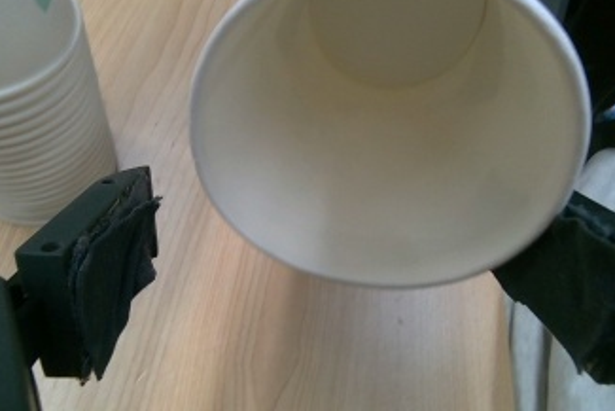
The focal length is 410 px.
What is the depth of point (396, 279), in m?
0.09
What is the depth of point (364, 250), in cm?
9.4
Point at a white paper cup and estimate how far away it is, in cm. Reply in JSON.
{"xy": [390, 120], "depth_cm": 11.8}
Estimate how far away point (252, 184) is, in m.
0.09
